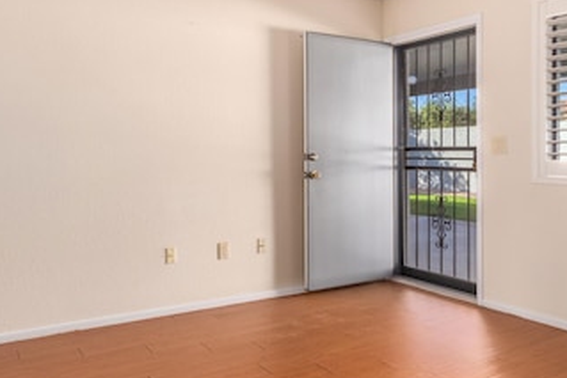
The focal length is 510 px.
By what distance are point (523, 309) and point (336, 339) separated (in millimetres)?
1405

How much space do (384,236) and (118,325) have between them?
7.67 feet

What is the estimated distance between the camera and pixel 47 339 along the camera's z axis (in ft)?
10.4

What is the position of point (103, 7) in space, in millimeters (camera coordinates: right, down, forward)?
(-1193, -1208, 3294)

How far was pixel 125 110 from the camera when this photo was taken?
3.42 metres

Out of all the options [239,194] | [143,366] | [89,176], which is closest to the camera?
[143,366]

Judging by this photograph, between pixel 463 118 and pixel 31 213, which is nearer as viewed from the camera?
pixel 31 213

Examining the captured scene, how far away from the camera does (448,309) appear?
3.80 meters

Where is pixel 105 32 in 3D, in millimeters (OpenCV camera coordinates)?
(-1183, -1045, 3310)

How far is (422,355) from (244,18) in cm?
267

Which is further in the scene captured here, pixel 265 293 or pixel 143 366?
pixel 265 293

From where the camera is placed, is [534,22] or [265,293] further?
[265,293]

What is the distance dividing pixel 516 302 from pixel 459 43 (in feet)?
6.71

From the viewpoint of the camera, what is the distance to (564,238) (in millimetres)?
3353

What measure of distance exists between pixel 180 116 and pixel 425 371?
228 centimetres

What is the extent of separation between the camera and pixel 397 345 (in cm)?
311

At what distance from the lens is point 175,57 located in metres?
3.58

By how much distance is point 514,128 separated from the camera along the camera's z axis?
11.8ft

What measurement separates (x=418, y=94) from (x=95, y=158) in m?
2.81

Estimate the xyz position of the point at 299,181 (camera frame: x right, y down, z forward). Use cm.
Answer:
(13, -7, 423)

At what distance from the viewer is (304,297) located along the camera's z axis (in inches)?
163

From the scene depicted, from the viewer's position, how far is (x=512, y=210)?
3.65 m

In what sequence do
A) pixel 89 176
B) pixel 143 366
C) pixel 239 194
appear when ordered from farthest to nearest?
pixel 239 194 > pixel 89 176 > pixel 143 366
